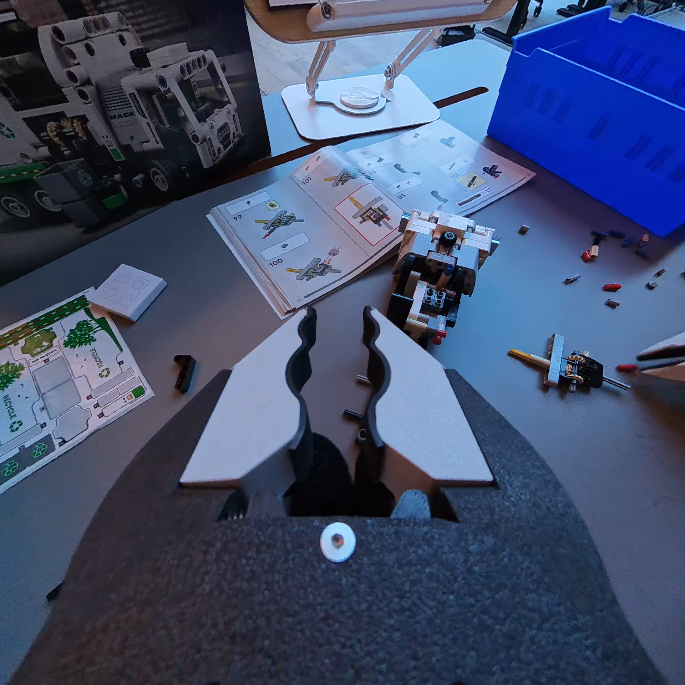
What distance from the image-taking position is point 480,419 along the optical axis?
78 millimetres

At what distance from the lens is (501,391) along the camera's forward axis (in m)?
0.244

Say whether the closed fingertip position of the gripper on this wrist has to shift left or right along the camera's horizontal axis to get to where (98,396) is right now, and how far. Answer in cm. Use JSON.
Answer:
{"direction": "left", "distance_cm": 19.8}

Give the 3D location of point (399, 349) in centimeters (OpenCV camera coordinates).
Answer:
(2.1, 0.3, 10.5)

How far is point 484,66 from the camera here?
535 millimetres

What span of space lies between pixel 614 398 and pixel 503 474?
0.264 m

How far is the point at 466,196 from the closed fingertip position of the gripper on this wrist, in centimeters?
30.6

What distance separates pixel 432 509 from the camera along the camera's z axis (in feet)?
0.213

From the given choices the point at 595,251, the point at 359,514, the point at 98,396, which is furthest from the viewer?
the point at 595,251

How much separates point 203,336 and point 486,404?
24.7 cm

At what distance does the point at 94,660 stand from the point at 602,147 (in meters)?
0.513

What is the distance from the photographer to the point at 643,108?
0.286 m

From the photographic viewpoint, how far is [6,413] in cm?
22.7

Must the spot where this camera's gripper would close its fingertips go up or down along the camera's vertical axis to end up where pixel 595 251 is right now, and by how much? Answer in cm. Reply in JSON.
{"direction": "up", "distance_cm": 8.4}

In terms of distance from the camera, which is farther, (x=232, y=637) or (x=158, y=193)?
(x=158, y=193)

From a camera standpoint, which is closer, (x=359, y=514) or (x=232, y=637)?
(x=232, y=637)

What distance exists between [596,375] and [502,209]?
221mm

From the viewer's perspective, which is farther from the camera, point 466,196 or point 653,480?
point 466,196

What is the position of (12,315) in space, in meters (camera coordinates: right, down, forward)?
(-0.308, -0.025, 0.269)

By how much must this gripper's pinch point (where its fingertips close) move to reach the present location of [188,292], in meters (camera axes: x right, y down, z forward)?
(-0.153, -0.036, 0.133)

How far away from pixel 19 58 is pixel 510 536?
390 mm

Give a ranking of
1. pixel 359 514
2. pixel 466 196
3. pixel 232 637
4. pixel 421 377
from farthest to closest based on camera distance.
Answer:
pixel 466 196, pixel 359 514, pixel 421 377, pixel 232 637

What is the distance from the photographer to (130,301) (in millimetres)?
266

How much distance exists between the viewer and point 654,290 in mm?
298

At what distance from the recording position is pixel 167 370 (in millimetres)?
246

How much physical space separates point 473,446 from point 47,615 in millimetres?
270

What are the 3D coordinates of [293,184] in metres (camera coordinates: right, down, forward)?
(-0.061, -0.195, 0.355)
